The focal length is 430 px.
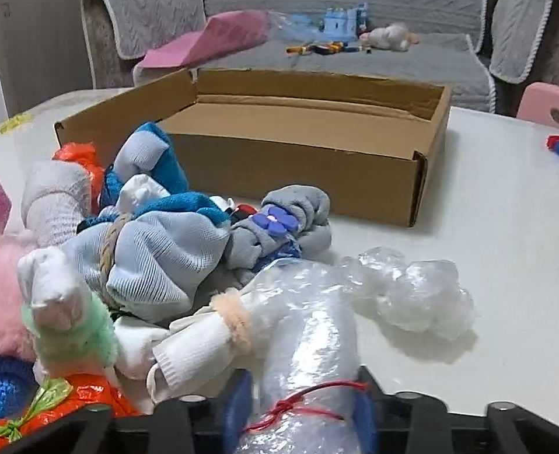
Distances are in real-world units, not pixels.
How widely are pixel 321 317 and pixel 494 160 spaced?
11.95 inches

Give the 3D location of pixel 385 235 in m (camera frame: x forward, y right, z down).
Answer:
(0.260, 0.064, 0.005)

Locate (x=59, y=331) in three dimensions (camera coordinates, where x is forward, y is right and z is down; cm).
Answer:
(12.8, -7.3, 3.3)

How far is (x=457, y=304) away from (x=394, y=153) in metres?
0.195

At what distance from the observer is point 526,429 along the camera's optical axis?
7.3cm

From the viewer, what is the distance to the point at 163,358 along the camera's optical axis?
138 millimetres

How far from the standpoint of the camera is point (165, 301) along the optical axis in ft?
0.508

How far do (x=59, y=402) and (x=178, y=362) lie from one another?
4.3cm

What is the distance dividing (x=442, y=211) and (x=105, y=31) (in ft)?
4.719

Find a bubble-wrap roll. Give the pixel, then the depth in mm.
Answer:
(303,348), 126 mm

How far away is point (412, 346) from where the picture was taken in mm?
183

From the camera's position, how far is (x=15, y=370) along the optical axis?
0.147 meters

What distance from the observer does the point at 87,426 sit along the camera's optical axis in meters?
0.076

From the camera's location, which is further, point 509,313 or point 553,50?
point 553,50

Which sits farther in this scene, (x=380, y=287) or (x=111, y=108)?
(x=111, y=108)

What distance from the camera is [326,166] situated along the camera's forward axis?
270mm

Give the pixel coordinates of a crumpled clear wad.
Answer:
[419, 296]

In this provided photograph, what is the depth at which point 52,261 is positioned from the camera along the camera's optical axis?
0.432ft

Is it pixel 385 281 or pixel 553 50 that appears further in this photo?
pixel 553 50
